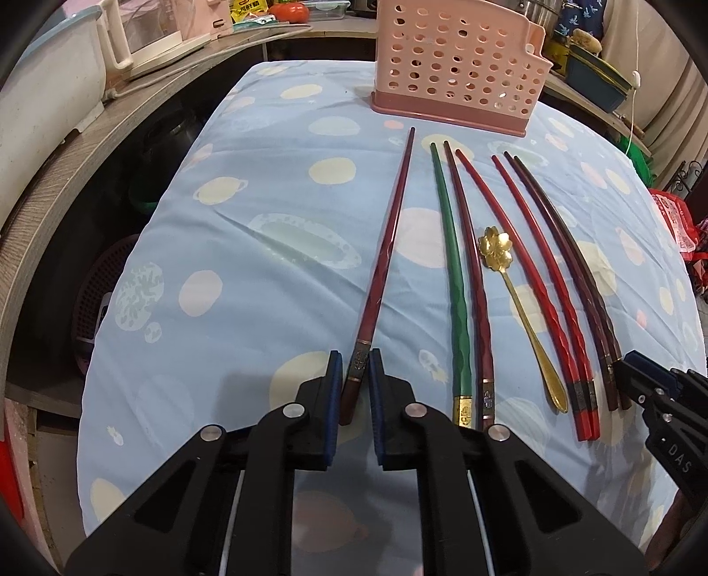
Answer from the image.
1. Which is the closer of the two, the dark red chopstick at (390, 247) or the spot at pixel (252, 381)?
the spot at pixel (252, 381)
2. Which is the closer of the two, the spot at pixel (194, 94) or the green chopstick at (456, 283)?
the green chopstick at (456, 283)
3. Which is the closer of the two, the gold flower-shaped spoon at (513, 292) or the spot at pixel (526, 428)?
the spot at pixel (526, 428)
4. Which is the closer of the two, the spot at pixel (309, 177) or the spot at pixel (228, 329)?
the spot at pixel (228, 329)
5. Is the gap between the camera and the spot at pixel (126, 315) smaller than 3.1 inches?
no
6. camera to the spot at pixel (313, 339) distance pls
5.1 inches
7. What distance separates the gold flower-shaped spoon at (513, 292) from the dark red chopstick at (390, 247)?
3.1 inches
